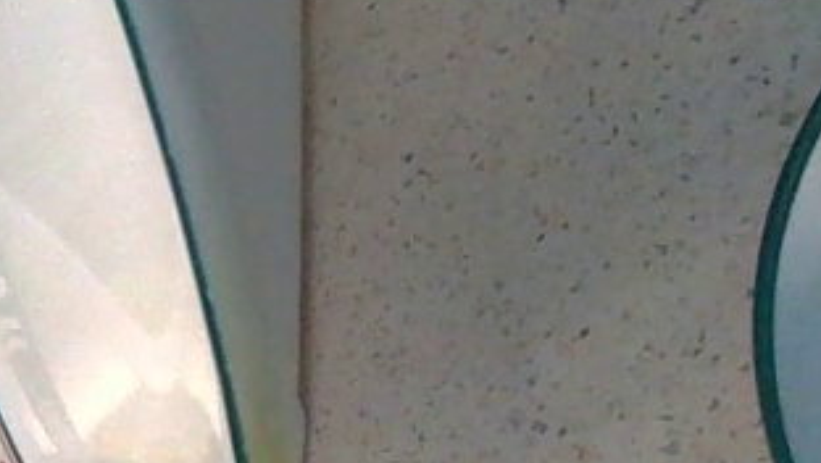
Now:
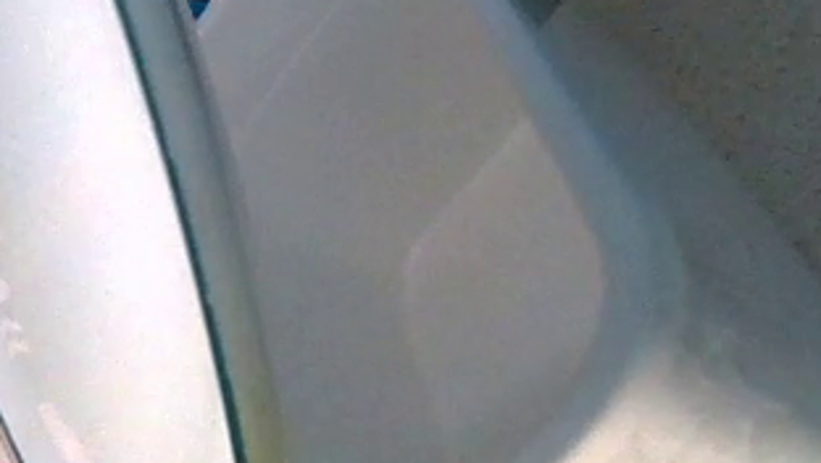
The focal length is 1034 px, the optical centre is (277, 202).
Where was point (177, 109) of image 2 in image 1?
moved
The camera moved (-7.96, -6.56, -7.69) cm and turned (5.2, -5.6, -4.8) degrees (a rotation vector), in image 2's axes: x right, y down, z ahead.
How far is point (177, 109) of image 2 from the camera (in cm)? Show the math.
Same point in image 1: it moved, so can't triangulate
Depth ≈ 6.9 cm
